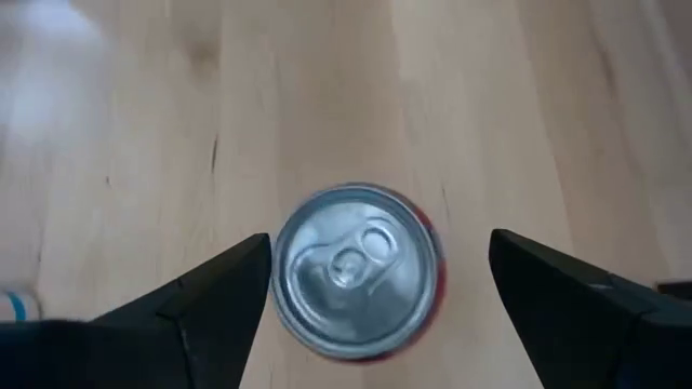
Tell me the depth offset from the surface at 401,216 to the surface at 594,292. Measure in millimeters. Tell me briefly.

Estimated -48 mm.

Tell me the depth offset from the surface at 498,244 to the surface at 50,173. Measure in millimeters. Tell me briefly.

Estimated 182 mm.

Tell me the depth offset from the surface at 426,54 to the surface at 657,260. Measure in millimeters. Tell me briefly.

Estimated -55 mm.

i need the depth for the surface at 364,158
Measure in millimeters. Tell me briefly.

Roughly 253 mm from the viewpoint.

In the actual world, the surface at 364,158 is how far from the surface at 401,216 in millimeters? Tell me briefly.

Somewhere around 140 mm.

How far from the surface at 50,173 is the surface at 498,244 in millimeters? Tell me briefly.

Close to 340 mm.

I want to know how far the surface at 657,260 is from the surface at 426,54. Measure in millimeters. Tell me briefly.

Roughly 203 mm.

